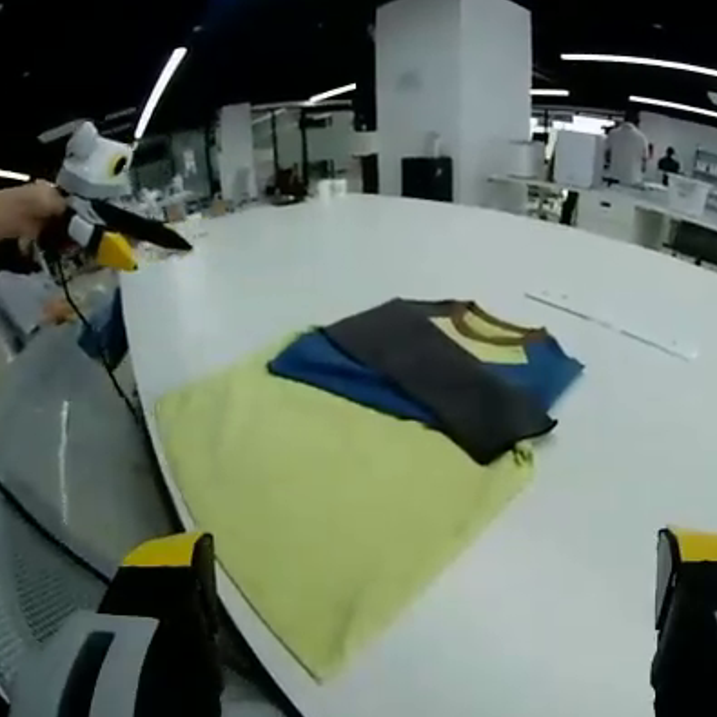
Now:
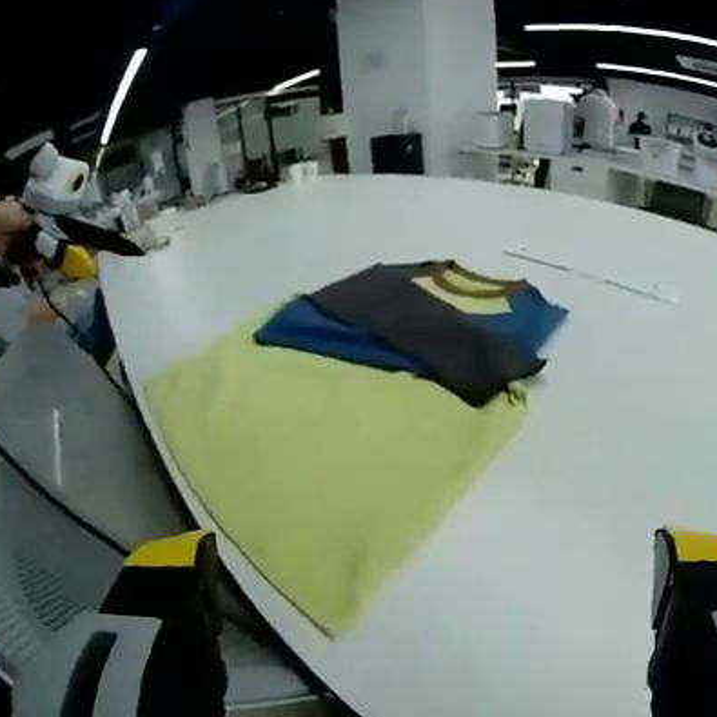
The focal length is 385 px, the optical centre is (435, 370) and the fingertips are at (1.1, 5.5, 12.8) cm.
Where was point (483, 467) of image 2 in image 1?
[484, 527]
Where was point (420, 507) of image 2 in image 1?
[417, 563]
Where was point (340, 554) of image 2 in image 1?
[335, 601]
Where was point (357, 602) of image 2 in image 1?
[346, 651]
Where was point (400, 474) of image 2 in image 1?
[400, 528]
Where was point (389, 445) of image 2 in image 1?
[392, 497]
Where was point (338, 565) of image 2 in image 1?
[332, 612]
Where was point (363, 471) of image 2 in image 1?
[365, 521]
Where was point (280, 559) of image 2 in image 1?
[277, 603]
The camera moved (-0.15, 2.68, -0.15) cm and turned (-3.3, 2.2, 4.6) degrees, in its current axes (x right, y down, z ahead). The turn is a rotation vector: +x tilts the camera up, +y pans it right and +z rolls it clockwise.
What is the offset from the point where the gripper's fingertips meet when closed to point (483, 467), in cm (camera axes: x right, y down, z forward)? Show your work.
Match in image 1: (484, 527)
Lens distortion: too large to triangulate
Depth ≈ 27.0 cm
Right of the camera ≈ 3.5 cm
Down from the camera ≈ 7.0 cm
Offset = (right, down, depth) - fingertips = (3.5, 7.0, 27.0) - (1.1, 5.5, 12.8) = (2.4, 1.5, 14.2) cm
Is that point where the fingertips would close? no
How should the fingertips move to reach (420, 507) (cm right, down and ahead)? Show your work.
Match in image 1: (417, 563)
Lens distortion: too large to triangulate
Depth ≈ 24.5 cm
Right of the camera ≈ -1.0 cm
Down from the camera ≈ 9.1 cm
Offset = (right, down, depth) - fingertips = (-1.0, 9.1, 24.5) - (1.1, 5.5, 12.8) = (-2.1, 3.6, 11.7) cm
Is that point where the fingertips would close? no
